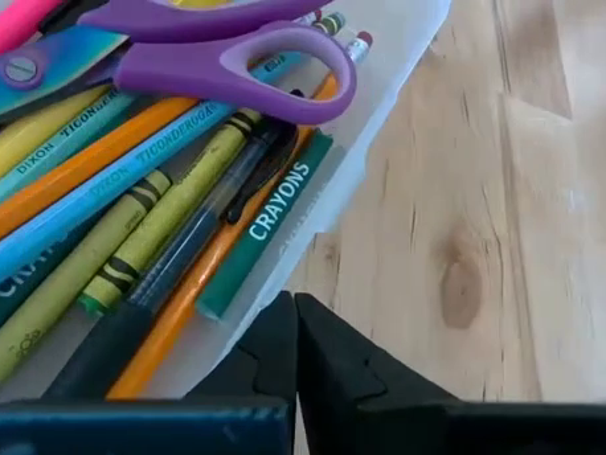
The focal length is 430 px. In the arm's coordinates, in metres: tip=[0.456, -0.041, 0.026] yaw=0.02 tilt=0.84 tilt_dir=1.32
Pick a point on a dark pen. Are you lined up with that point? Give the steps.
Dark pen: pixel (192, 226)
Going straight down, the gripper lands at: (274, 337)
Error right in the image ≈ -0.028 m
Error up in the image ≈ 0.027 m
Image right, in the arm's axes = (cos(yaw), sin(yaw)) = (cos(0.02), sin(0.02)) = (1.000, 0.020)
Image up, in the arm's axes = (-sin(yaw), cos(yaw)) = (-0.020, 1.000)
Move = error right × image right + error up × image up = -0.028 × (1.000, 0.020) + 0.027 × (-0.020, 1.000) = (-0.029, 0.026) m
Target = tip + move = (0.456, -0.041) + (-0.029, 0.026) = (0.427, -0.015) m
Length of the move = √((-0.029)² + 0.026²) = 0.039 m
Lined up (within 0.02 m)? 0.039 ≥ 0.02, so no
